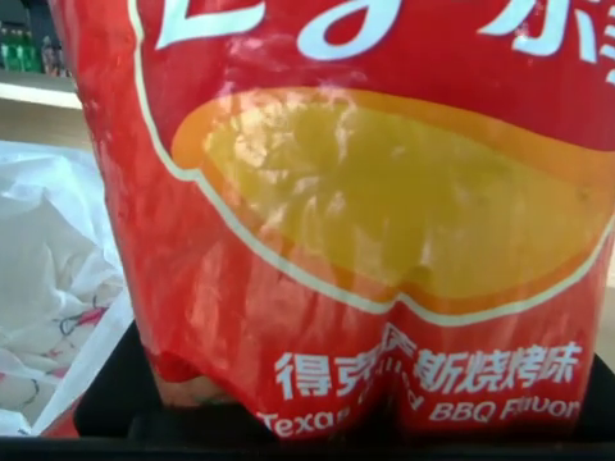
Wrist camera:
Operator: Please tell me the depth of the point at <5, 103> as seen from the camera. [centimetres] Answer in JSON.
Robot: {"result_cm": 56.1}
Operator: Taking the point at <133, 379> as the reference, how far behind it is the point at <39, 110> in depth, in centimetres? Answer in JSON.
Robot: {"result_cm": 50.3}
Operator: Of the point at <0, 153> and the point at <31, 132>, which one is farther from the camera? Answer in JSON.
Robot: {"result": "point at <31, 132>"}
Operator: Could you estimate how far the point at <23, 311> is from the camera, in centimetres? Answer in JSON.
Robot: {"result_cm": 37.7}
